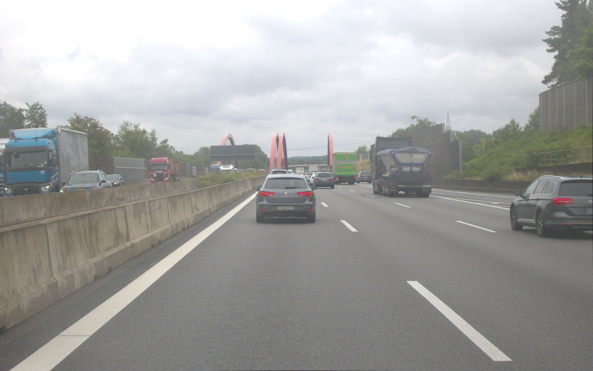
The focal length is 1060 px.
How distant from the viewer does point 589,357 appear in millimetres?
8641

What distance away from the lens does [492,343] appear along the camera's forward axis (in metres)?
9.31

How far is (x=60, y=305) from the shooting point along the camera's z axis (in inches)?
456

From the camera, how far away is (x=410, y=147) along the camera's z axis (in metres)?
60.3

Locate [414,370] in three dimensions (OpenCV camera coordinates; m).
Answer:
(0.91, 1.43, 8.07)

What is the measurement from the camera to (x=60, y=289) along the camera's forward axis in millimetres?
11816

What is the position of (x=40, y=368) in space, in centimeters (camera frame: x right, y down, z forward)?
(-191, 139, 795)

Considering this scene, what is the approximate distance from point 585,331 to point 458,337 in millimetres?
1449

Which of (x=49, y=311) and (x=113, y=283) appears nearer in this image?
(x=49, y=311)

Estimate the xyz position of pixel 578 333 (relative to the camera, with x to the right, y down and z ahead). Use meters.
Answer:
(2.69, 1.42, 10.03)

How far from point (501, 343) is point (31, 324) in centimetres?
445

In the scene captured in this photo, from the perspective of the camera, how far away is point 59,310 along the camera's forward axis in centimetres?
1118

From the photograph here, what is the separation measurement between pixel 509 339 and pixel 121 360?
350cm

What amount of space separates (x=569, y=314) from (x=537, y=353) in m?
2.53

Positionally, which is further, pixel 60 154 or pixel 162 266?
pixel 60 154

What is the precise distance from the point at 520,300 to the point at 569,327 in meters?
2.15

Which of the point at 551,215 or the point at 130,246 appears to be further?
the point at 551,215

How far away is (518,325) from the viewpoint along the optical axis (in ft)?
34.1

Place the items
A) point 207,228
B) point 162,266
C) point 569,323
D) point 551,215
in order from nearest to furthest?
1. point 569,323
2. point 162,266
3. point 551,215
4. point 207,228

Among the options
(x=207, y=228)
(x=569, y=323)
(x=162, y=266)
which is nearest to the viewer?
(x=569, y=323)

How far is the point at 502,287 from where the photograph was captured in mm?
13880

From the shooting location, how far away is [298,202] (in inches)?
1121

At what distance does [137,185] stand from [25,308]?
35428mm
